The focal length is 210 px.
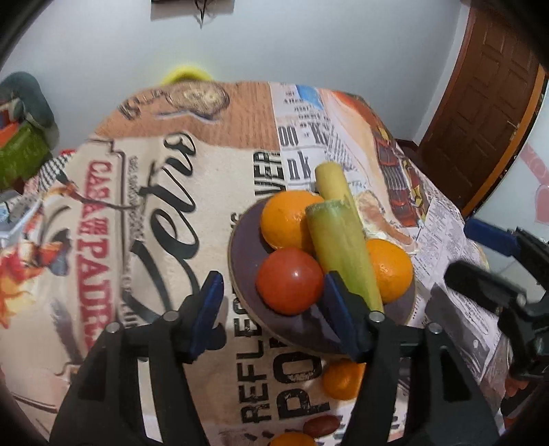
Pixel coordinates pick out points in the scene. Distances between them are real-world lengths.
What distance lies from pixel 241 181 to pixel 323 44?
1.206m

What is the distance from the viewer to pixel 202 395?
4.36 inches

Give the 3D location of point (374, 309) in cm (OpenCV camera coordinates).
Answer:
(6.6, 5.9, 12.1)

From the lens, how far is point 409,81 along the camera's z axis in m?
1.186

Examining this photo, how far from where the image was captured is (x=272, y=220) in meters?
0.177

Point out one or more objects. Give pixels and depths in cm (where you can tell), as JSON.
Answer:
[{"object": "yellow corn cob", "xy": [331, 180], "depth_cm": 23.4}, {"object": "wooden door", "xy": [480, 96]}, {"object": "green corn cob", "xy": [343, 250], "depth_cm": 12.9}, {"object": "printed tablecloth", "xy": [154, 213], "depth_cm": 18.5}, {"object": "dark round plate", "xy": [240, 270], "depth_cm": 16.4}, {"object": "dark red date-like fruit", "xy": [320, 425]}]

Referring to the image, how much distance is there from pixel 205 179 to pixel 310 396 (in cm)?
25.7

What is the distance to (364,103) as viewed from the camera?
0.461 meters

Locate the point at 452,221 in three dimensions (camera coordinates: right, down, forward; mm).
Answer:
(314, 0, 278)

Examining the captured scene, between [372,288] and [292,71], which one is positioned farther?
[292,71]

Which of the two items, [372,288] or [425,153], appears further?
[425,153]

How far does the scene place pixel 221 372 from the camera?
126mm

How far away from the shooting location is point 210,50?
2.544ft

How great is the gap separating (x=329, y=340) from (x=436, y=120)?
2251mm

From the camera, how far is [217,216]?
0.224 metres

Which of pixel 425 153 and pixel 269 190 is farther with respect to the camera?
pixel 425 153

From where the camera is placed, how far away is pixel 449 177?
1472 millimetres

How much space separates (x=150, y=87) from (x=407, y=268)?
1.259 meters
